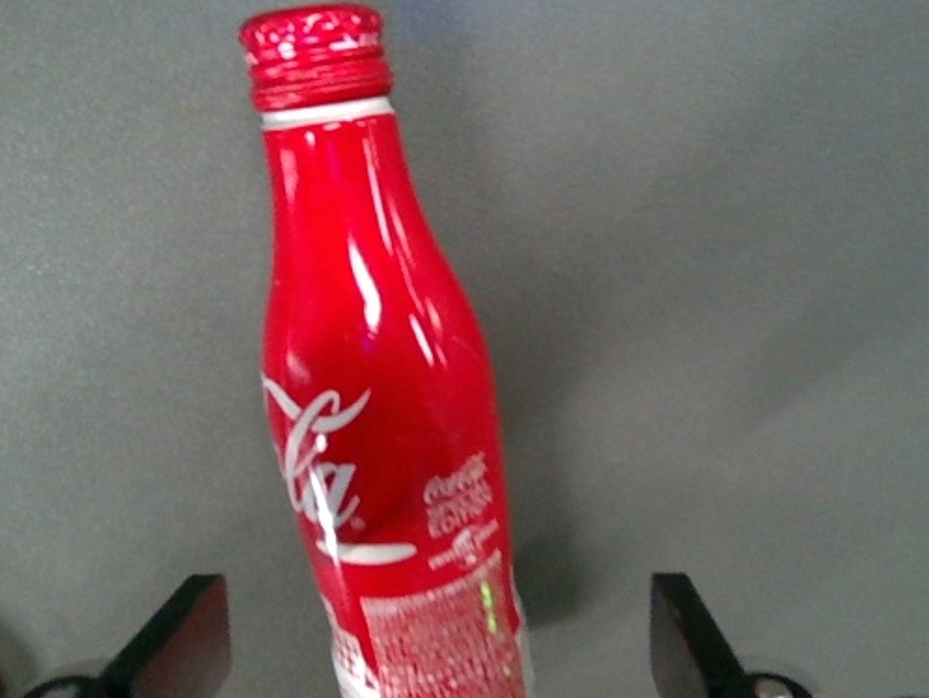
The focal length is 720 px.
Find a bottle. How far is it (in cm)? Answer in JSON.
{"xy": [375, 362], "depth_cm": 12.8}
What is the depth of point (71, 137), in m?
0.167
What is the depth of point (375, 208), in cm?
12.8
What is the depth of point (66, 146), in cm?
16.7
